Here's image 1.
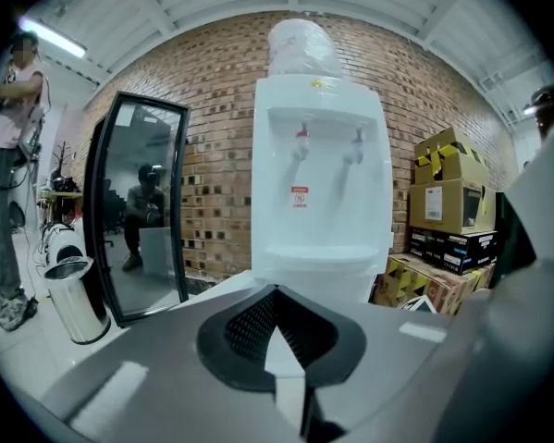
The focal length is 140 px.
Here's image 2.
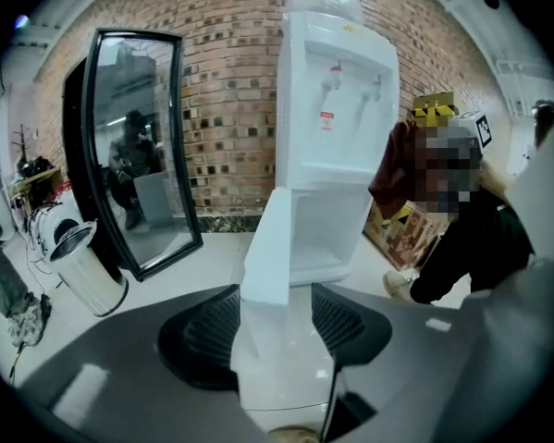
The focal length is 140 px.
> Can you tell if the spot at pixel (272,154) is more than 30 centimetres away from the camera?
Yes
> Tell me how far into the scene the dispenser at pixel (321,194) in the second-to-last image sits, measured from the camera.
27.9 centimetres
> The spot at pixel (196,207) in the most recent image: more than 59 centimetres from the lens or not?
Yes
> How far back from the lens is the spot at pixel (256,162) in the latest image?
66.9 centimetres
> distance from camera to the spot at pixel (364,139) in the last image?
30.0 centimetres
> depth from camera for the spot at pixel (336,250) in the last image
52.0 centimetres
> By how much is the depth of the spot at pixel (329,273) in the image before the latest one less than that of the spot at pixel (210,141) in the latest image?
33.4 centimetres
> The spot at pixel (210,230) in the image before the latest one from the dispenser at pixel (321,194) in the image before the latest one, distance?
62.7 centimetres
